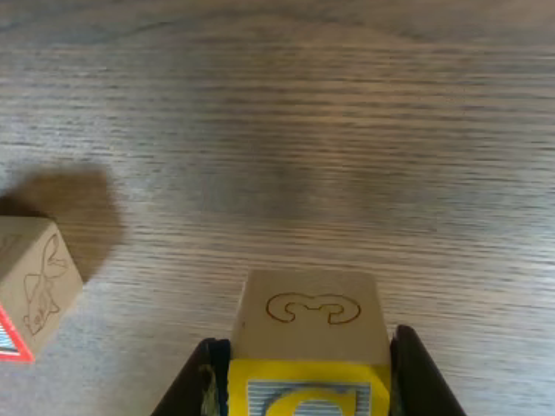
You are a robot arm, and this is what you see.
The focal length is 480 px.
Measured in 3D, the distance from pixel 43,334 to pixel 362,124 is 111 mm.
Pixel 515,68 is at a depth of 97 mm.
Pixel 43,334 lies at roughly 146 mm from the camera.
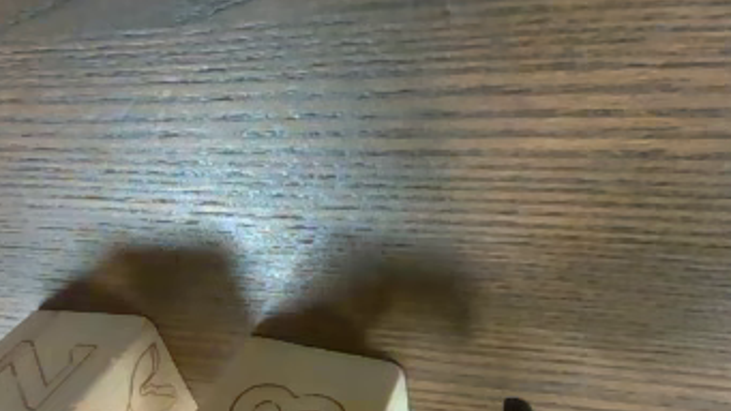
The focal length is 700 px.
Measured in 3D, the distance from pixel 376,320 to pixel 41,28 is 65 mm.
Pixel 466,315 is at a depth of 104 mm.
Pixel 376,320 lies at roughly 112 mm from the camera.
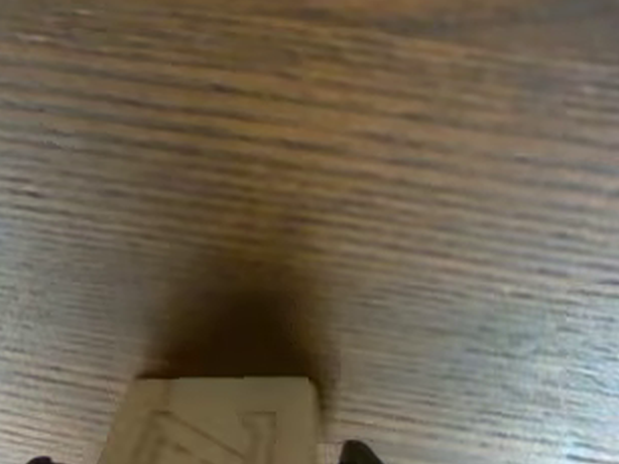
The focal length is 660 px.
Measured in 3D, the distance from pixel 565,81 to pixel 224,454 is 64 mm.
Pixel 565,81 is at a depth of 85 mm.
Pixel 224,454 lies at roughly 90 mm from the camera.
